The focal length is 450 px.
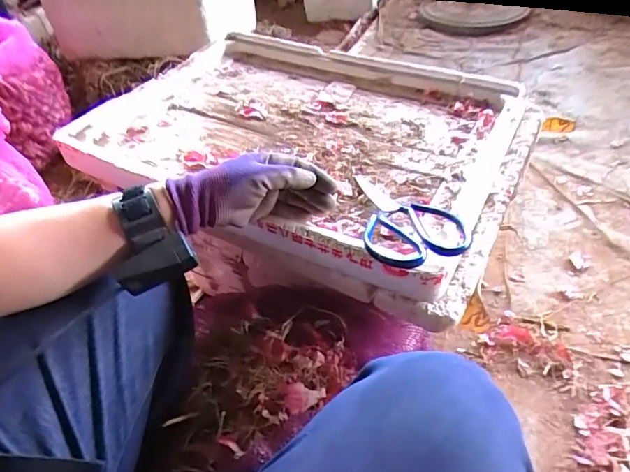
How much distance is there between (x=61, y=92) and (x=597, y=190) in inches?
56.83

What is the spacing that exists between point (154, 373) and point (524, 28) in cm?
186.5

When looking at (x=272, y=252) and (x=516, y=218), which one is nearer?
(x=272, y=252)

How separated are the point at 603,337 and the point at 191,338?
2.274 feet

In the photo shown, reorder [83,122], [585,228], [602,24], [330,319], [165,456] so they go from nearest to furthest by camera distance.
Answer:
[165,456] < [330,319] < [83,122] < [585,228] < [602,24]

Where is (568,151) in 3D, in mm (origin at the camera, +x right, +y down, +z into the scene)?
(645, -214, 1141)

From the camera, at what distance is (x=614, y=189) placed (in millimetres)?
1034

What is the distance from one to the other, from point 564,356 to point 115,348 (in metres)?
0.687

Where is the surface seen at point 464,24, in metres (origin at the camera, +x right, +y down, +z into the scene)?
(0.451, -0.636, 1.348)

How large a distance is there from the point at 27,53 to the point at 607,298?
149.9 cm

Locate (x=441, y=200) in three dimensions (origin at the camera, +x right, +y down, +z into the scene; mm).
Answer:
(151, -42, 533)

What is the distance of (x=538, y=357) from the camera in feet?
2.457

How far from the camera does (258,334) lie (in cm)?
57.5

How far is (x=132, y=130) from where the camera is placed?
25.61 inches

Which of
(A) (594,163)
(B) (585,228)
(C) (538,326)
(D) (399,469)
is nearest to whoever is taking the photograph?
(D) (399,469)

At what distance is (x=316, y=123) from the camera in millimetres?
649

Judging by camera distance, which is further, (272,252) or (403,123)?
(403,123)

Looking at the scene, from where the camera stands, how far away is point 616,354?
0.748 meters

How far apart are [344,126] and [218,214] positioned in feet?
0.960

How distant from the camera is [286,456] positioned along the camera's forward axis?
12.79 inches

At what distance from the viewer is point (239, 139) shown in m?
0.631

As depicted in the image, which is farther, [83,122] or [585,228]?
[585,228]

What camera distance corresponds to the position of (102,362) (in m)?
0.419
